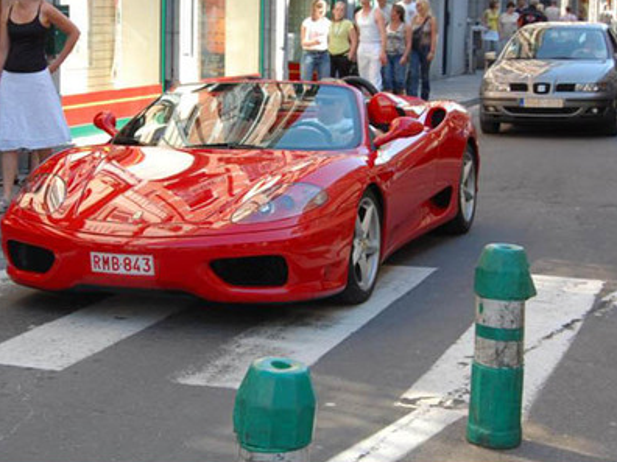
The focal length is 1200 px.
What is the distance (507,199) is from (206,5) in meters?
7.83

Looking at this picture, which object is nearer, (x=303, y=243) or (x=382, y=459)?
(x=382, y=459)

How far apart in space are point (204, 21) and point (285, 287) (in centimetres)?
1171

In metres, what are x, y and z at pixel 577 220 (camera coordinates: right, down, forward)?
(2.24, -0.09, 10.14)

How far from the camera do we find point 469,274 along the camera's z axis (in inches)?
314

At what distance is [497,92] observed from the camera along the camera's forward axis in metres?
16.4

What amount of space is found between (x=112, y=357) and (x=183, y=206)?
39.9 inches

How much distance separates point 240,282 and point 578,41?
39.4 feet

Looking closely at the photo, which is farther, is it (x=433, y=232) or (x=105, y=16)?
(x=105, y=16)

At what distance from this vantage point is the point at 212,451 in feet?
15.2

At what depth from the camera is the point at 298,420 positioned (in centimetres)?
288

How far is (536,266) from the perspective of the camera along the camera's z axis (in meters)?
8.26

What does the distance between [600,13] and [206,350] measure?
5181cm

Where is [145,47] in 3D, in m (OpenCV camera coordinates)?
(-2.19, -2.48, 15.97)

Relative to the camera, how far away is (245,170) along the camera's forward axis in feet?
22.9

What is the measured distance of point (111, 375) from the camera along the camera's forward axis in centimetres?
562

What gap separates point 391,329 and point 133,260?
1.45 meters

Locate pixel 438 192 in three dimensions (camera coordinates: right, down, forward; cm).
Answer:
(94, -28, 871)

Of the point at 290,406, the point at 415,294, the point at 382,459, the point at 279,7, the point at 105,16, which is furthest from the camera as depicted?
the point at 279,7

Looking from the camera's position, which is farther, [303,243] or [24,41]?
[24,41]

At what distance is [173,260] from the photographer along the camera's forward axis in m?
6.23

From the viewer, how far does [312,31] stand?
57.3ft

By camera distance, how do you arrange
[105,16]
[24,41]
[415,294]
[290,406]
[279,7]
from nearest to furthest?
[290,406]
[415,294]
[24,41]
[105,16]
[279,7]
